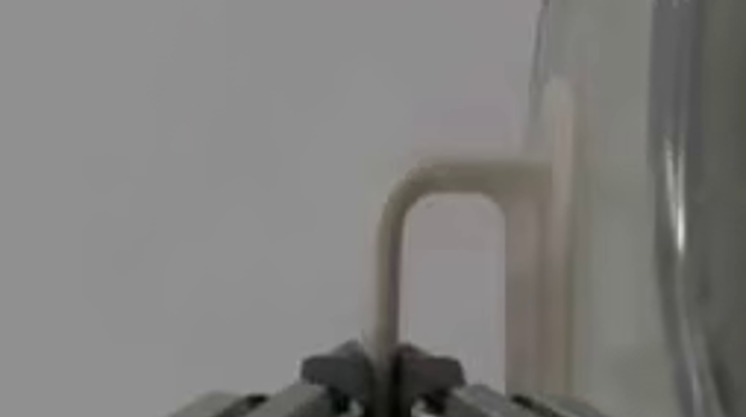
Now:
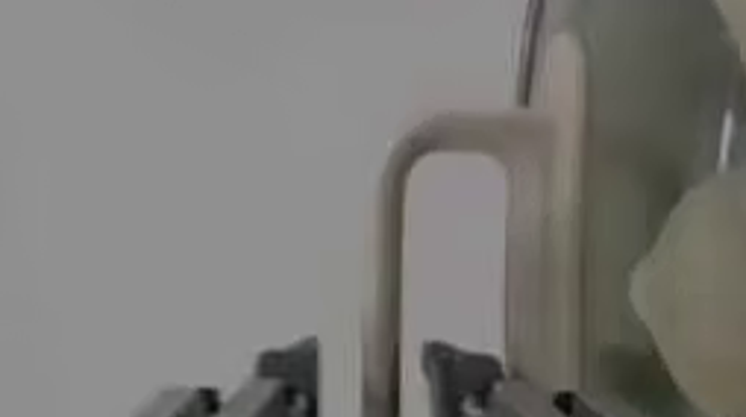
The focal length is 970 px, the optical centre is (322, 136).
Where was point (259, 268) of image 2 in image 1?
[362, 152]
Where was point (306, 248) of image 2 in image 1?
[409, 132]
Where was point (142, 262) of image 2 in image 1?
[245, 147]
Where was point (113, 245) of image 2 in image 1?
[216, 129]
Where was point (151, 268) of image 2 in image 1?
[254, 152]
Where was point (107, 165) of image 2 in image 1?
[209, 51]
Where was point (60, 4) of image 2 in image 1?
out of view
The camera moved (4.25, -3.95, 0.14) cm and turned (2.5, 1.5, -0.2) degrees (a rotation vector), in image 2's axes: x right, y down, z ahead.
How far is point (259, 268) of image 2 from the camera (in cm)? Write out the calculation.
Same point in image 1: (362, 152)
Lens distortion: small
Corrected for the turn = (362, 152) rotated by (-2.5, -1.5, 0.2) degrees = (336, 194)
Parallax in x = 336 - 259 = 77 px
Pixels from centre = 336 - 322 = 14 px
Depth = (focal length * move right - pixels from centre * move ahead) / parallax = (970 * 4.25 - 14 * 0.14) / 77 = (4122.5 - 1.96) / 77 = 4120.54 / 77 = 53.5 cm
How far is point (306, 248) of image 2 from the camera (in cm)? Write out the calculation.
Same point in image 1: (409, 132)
Lens distortion: small
Corrected for the turn = (409, 132) rotated by (-2.5, -1.5, 0.2) degrees = (383, 175)
Parallax in x = 383 - 306 = 77 px
Pixels from centre = 383 - 322 = 61 px
Depth = (focal length * move right - pixels from centre * move ahead) / parallax = (970 * 4.25 - 61 * 0.14) / 77 = (4122.5 - 8.54) / 77 = 4113.96 / 77 = 53.4 cm
